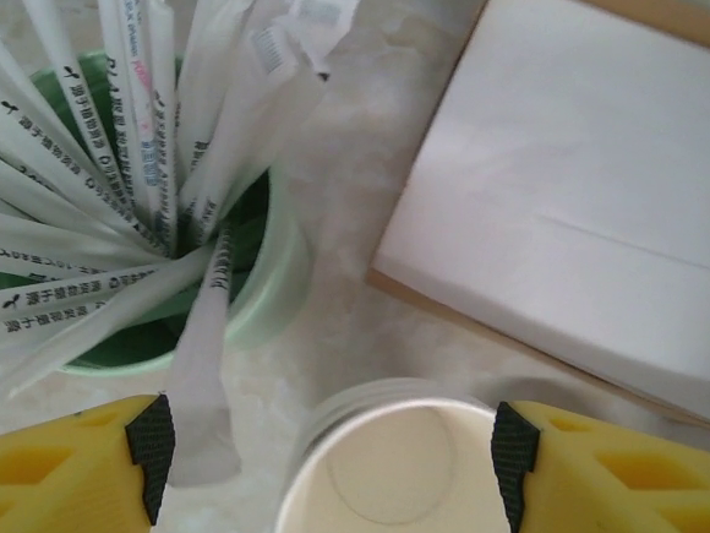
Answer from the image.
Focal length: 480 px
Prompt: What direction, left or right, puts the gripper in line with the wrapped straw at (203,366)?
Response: Left, I think.

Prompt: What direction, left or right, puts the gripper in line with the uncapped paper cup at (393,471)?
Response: Right, I think.

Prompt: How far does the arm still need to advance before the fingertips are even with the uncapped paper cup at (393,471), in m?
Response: About 0.094 metres along the axis.

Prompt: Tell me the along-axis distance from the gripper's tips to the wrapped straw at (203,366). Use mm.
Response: About 26 millimetres, forward only.

